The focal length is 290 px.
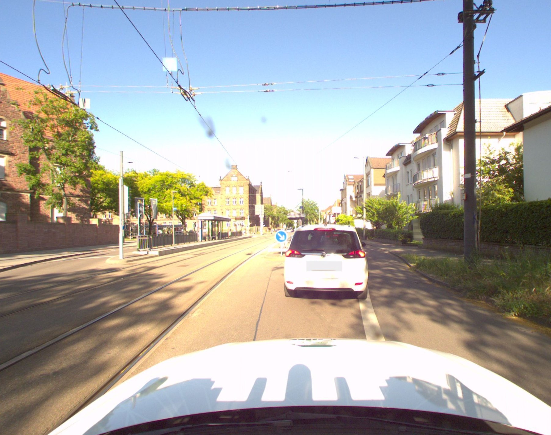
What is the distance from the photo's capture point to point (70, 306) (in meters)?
6.59

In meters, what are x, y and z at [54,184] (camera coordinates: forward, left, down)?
(33.05, 22.22, -3.31)

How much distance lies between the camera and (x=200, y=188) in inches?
2377

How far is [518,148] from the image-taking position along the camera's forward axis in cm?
1772

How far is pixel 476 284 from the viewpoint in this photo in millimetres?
5922

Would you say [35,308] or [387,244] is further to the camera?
[387,244]

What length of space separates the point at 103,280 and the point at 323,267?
757 cm

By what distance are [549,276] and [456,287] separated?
6.63ft

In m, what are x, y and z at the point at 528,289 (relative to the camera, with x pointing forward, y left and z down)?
(4.93, -4.72, 1.33)

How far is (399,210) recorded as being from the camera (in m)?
27.5

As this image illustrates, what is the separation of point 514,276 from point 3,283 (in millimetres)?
13889

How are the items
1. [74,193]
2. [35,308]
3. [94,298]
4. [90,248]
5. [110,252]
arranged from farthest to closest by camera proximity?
[74,193], [90,248], [110,252], [94,298], [35,308]

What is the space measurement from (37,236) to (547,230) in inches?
1201

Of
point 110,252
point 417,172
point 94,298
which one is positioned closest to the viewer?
point 94,298

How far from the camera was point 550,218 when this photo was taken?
27.6ft

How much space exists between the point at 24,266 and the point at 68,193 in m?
28.6

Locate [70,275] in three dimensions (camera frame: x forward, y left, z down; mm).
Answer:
(11287, 7160, 2063)

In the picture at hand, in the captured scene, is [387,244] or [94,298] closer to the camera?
[94,298]

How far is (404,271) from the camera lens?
1003 cm

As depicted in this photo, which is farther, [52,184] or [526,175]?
[52,184]

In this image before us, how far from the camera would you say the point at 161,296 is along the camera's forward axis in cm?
717

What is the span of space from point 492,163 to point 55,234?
107 ft

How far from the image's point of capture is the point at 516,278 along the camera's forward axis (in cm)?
531
